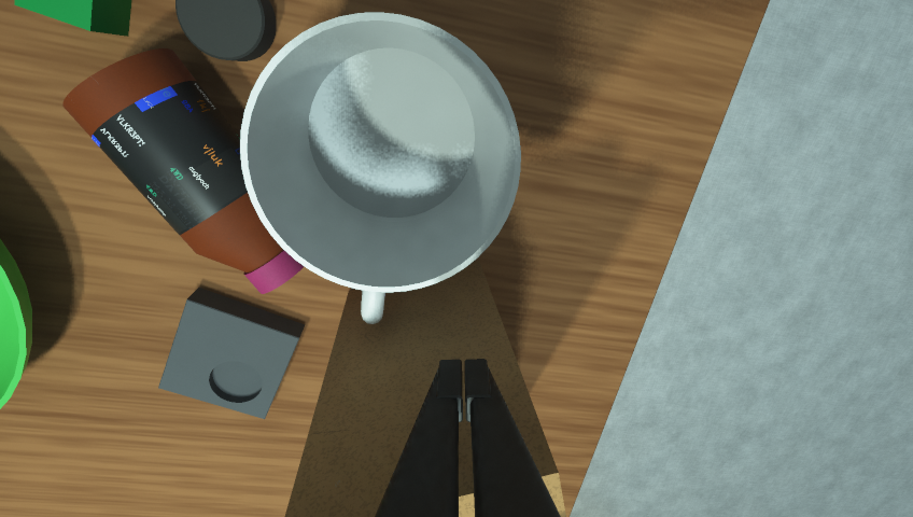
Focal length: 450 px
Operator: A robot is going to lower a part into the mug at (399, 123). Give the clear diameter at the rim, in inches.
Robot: 3.7
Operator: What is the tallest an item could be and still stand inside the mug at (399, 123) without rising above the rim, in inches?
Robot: 3.2
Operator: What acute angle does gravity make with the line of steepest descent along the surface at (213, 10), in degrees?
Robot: 90
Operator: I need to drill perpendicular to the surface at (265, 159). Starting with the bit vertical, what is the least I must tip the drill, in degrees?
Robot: 90
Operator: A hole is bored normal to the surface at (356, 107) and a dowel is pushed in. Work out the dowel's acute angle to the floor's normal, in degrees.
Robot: 0
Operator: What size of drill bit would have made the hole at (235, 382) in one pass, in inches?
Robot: 1.2
